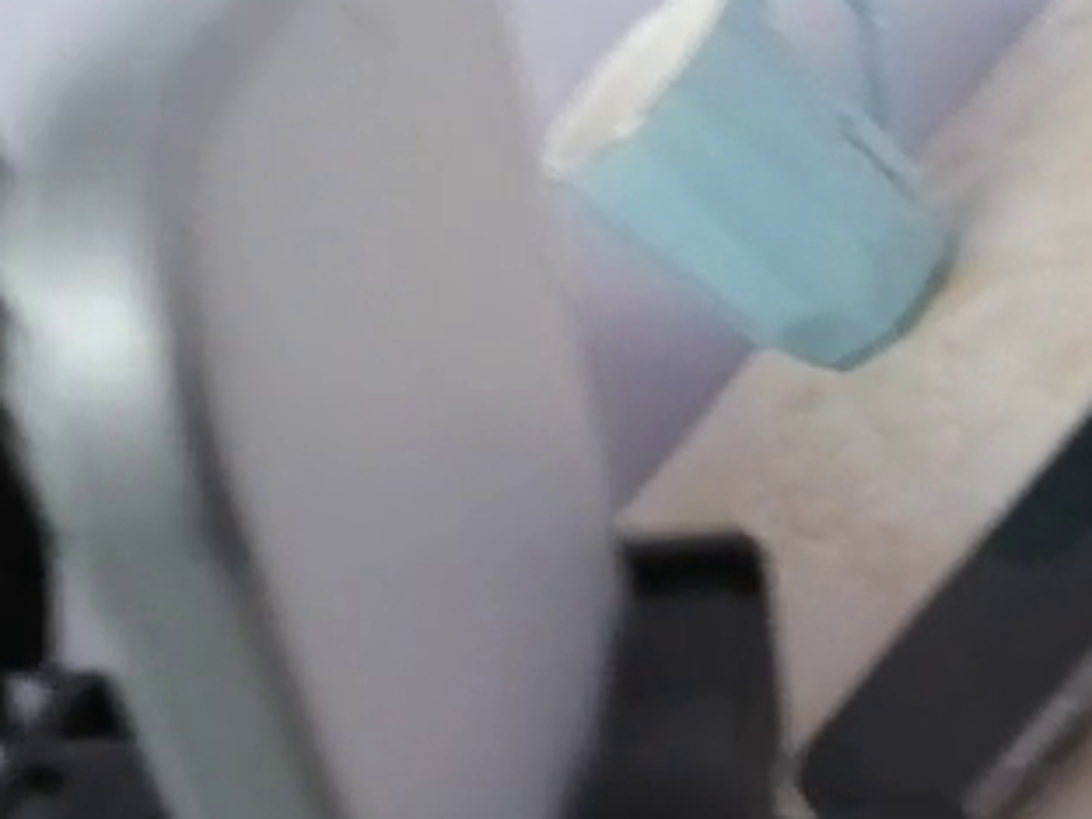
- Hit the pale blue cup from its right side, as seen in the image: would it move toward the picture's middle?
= yes
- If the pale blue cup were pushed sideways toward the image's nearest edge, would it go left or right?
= right
